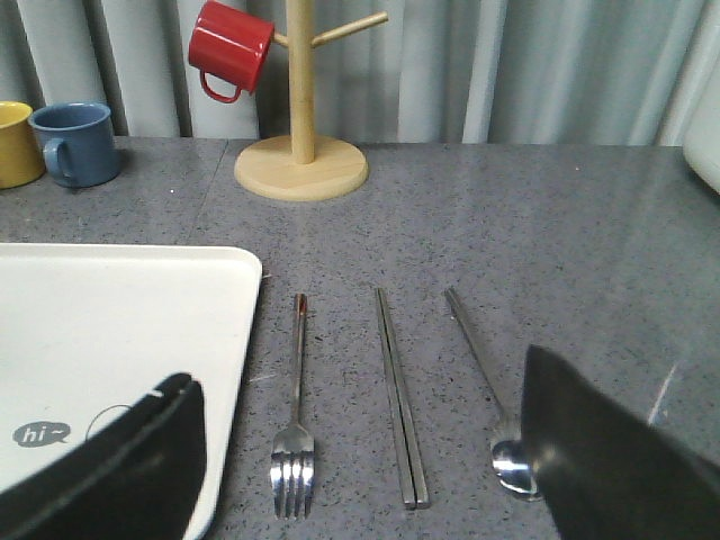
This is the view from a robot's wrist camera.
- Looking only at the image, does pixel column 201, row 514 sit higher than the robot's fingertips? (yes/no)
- No.
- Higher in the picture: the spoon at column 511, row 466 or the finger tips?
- The finger tips are higher in the picture.
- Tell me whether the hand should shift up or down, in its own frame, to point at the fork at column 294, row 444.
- Move the gripper down.
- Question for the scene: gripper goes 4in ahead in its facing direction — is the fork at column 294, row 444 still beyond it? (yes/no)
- yes
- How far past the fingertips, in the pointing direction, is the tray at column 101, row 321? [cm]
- 27cm in the pointing direction.
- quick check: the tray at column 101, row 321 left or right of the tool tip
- Left, no doubt.
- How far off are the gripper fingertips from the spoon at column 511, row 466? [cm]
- 24cm from the fingertips.
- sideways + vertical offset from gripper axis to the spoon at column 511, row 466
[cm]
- It's 8cm right and 15cm down.
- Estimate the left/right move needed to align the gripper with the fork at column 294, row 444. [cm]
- Probably 4cm left.
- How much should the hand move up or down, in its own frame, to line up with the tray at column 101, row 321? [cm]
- Move 12cm down.
